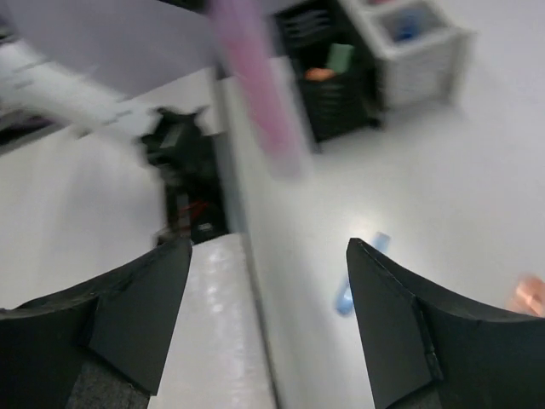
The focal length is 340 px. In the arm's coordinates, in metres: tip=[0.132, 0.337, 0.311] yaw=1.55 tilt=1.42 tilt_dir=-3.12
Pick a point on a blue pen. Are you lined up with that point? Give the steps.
Blue pen: at (381, 240)
Where the gripper would land if lowered vertically: (343, 342)
Offset right in the picture ≈ 0.060 m
Offset up in the picture ≈ 0.120 m
Picture right, in the arm's axes = (cos(yaw), sin(yaw)) = (cos(1.55), sin(1.55)) = (0.021, 1.000)
Picture up, in the arm's axes = (-sin(yaw), cos(yaw)) = (-1.000, 0.021)
Move = offset right * picture right + offset up * picture up = 0.060 * (0.021, 1.000) + 0.120 * (-1.000, 0.021) = (-0.119, 0.063) m
Goal = tip + move = (0.132, 0.337) + (-0.119, 0.063) = (0.013, 0.400) m
Length of the move = sqrt((-0.119)^2 + 0.063^2) = 0.135 m
Lined up (within 0.02 m)? 0.135 >= 0.02, so no
